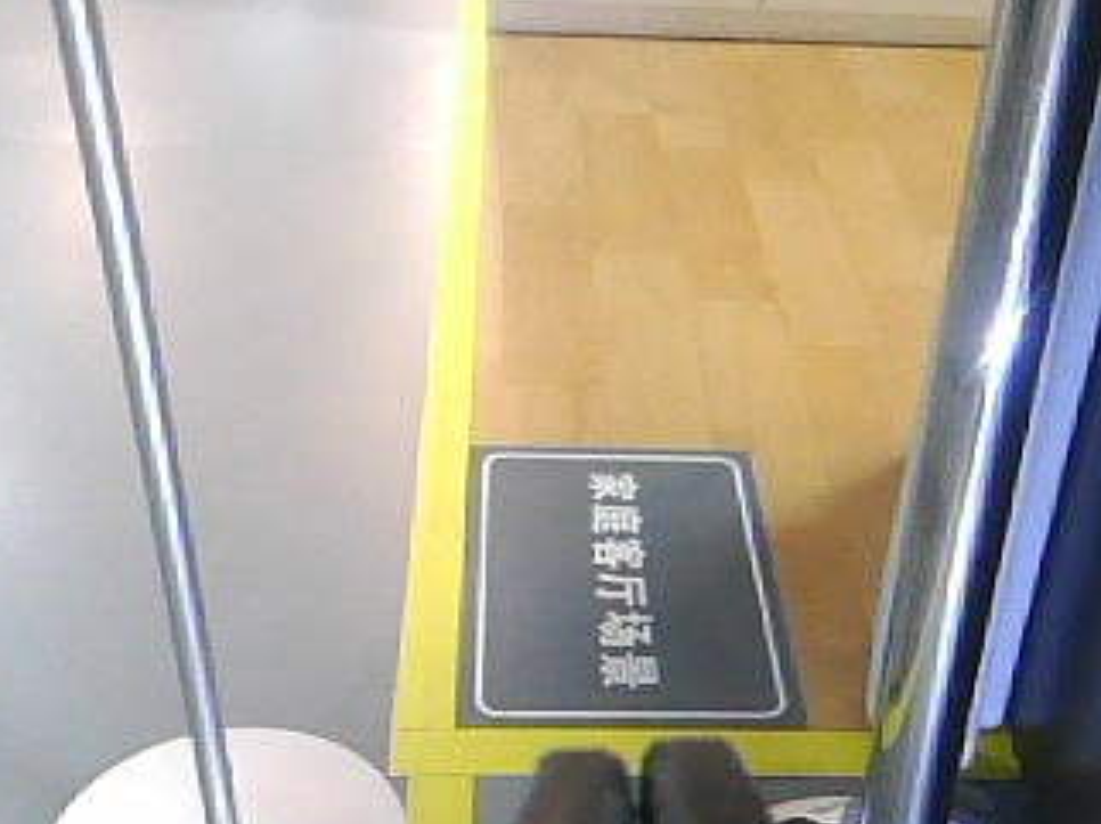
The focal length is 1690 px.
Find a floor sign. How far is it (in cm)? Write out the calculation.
Pixel: (627, 582)
Edge pixels: (470, 586), (774, 586)
Size in the image = 774 − 470 = 304 px
True size ≈ 29.6 cm
Distance = focal length × true size / size in the image = 1690 × 29.6 / 304 = 164.6 cm
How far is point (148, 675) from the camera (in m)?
1.50
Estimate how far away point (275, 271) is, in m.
2.19
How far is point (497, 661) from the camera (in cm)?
154.0
